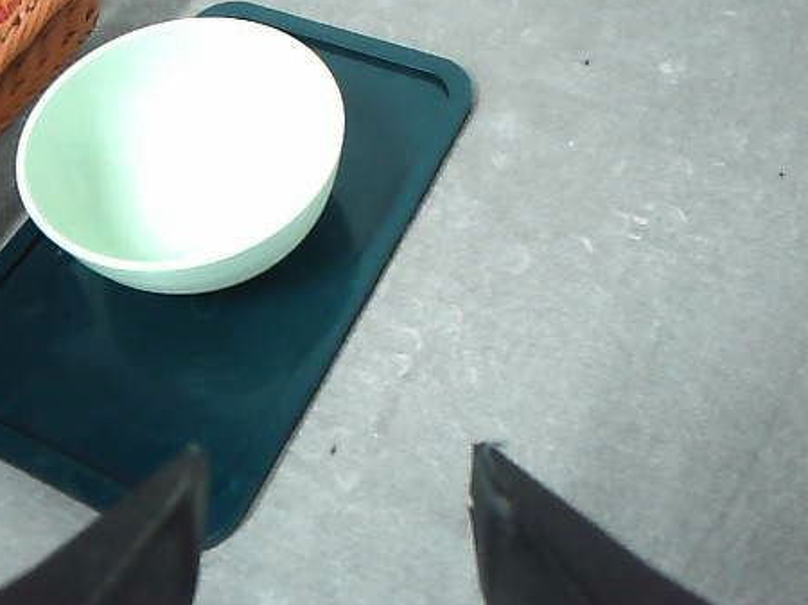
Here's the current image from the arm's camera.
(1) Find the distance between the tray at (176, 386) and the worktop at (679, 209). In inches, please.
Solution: 9.2 inches.
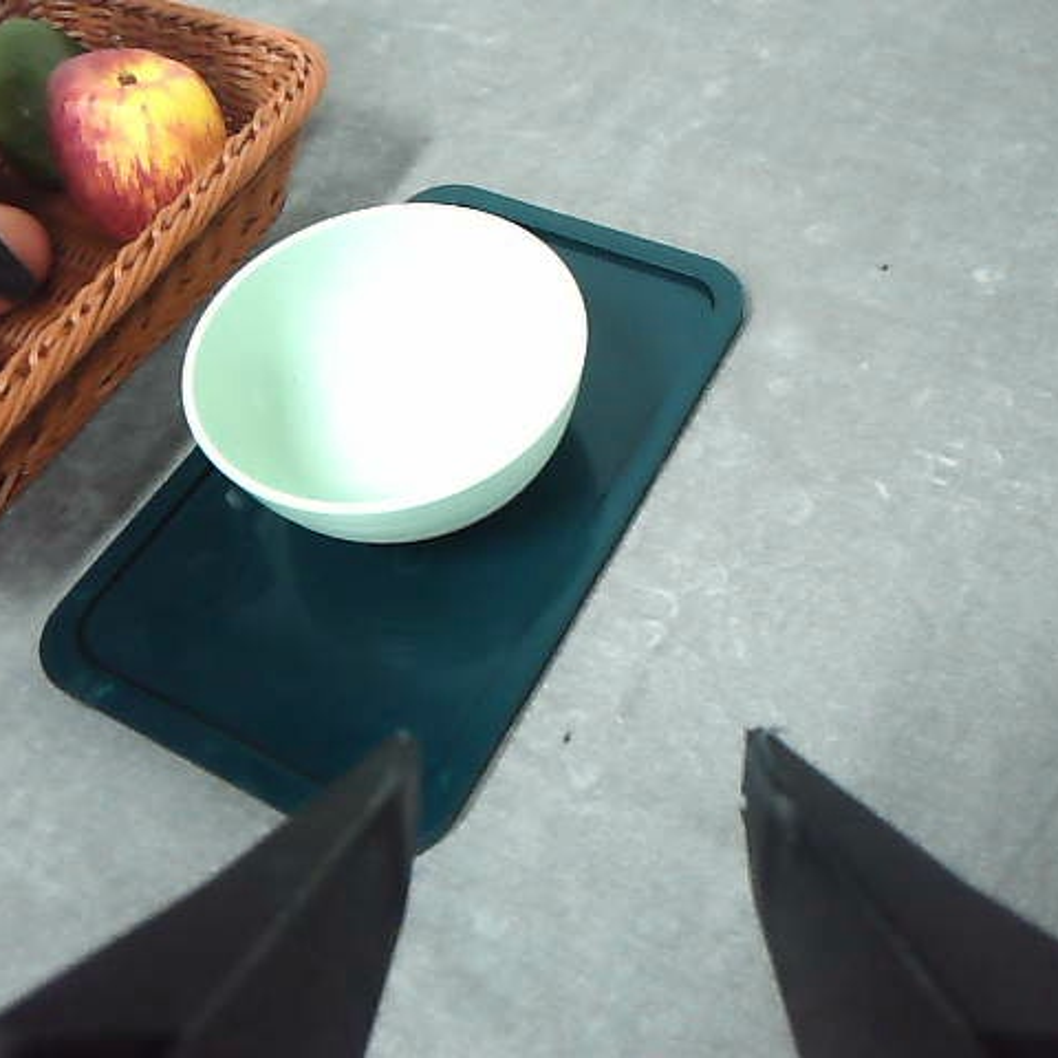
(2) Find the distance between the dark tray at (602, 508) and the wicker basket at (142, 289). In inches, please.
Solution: 7.3 inches.
